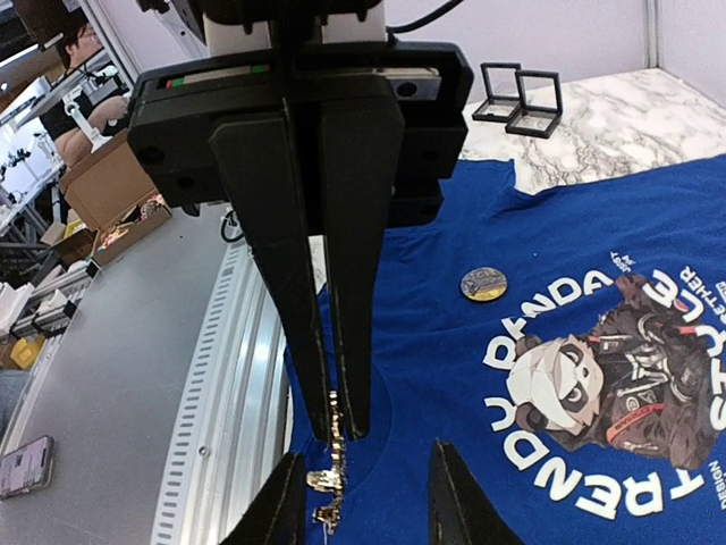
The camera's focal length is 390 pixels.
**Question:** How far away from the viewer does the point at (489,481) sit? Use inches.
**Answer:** 9.0

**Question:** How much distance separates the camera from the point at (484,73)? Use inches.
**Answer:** 22.4

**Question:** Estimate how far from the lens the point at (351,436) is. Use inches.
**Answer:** 3.3

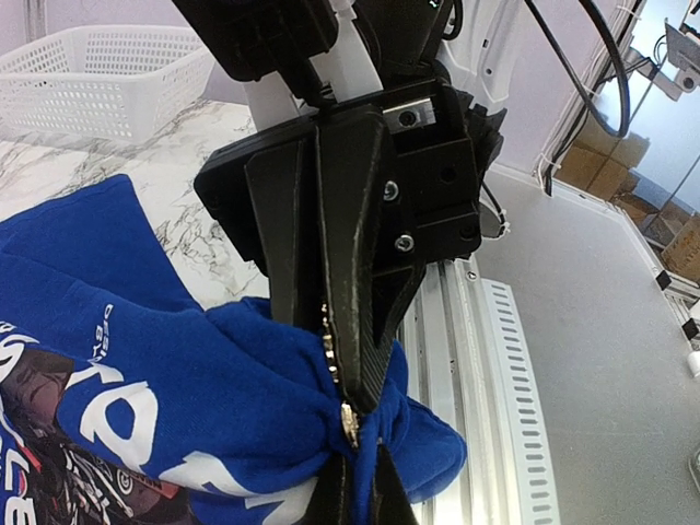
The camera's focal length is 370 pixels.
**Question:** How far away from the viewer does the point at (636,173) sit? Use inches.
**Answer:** 85.7

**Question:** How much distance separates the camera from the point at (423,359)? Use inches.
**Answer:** 11.2

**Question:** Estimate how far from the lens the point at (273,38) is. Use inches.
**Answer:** 3.4

